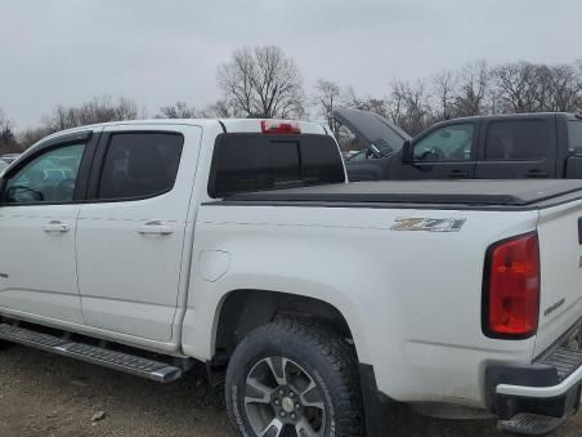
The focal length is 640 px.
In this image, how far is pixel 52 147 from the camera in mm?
4347

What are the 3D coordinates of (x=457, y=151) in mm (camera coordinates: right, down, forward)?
(2129, -861, 8282)

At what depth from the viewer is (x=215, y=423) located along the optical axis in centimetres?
394

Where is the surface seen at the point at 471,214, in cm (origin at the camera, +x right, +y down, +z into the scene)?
(73, -2, 263)

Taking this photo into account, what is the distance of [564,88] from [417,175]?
80.2m

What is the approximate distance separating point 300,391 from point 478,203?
130 cm

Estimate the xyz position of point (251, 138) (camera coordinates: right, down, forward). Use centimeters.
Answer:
(-24, -49, 390)

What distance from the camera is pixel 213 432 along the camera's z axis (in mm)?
3815

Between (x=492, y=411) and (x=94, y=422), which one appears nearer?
(x=492, y=411)

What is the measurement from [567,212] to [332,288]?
113 cm

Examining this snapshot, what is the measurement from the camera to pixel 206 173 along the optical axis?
356cm

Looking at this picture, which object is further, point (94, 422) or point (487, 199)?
point (94, 422)

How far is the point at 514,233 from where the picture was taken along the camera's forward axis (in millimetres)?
2574

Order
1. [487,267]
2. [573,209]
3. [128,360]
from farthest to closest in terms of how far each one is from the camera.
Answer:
[128,360] → [573,209] → [487,267]

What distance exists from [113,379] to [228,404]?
156 cm

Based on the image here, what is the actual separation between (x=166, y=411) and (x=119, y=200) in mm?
1394

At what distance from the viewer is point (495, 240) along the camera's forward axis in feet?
8.40

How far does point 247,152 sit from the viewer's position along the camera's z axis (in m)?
3.85

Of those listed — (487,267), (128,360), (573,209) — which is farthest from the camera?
(128,360)

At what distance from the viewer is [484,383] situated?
2.67 m

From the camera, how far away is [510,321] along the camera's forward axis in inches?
103

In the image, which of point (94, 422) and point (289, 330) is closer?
point (289, 330)

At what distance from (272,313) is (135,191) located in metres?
1.12
